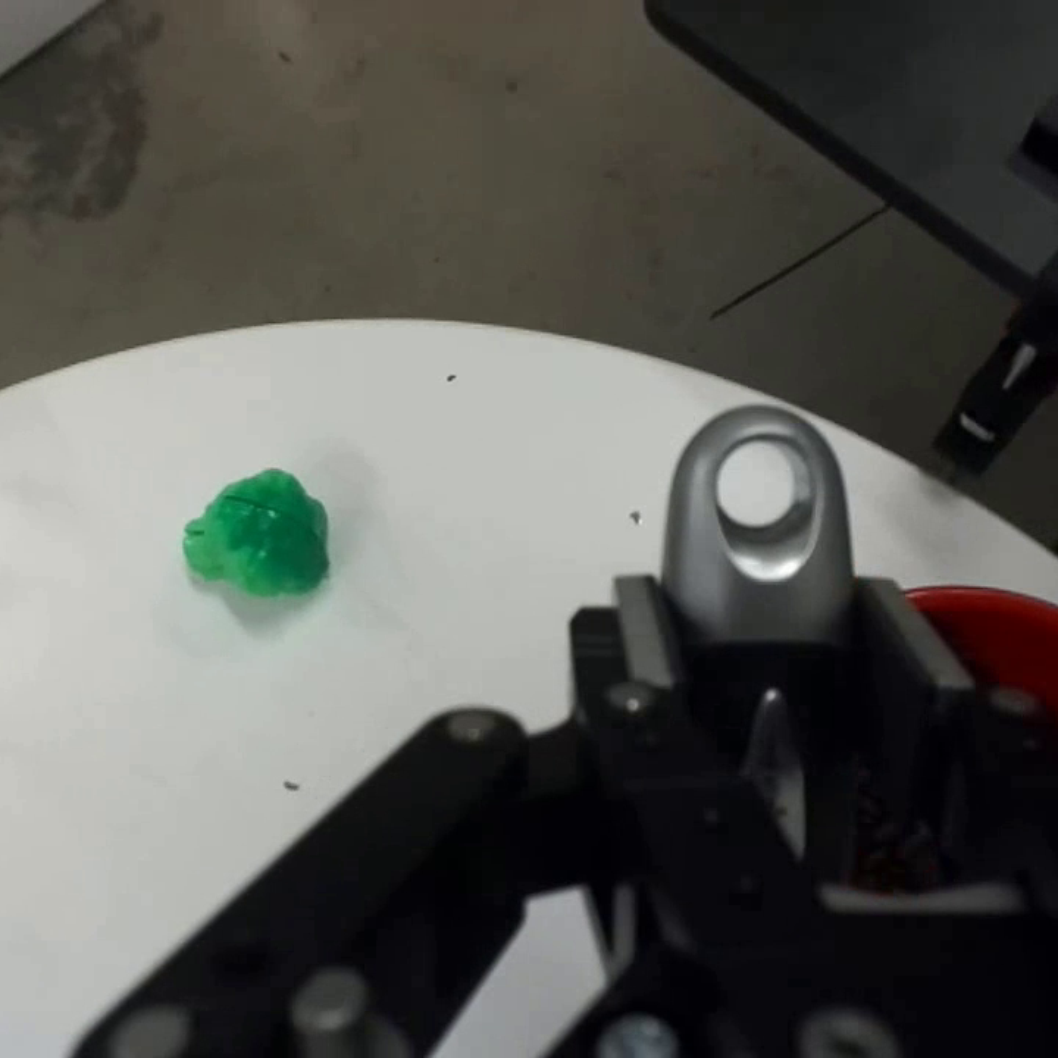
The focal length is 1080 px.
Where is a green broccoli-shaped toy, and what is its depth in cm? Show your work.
Location: (260, 538)
Edges: (184, 535), (328, 535)
Apparent size = 328 − 184 = 144 px
Physical size ≈ 5.8 cm
Distance = focal length × physical size ÷ apparent size = 1080 × 5.8 ÷ 144 = 43.5 cm
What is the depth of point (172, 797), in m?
0.445
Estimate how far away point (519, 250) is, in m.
1.347
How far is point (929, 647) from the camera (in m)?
0.144
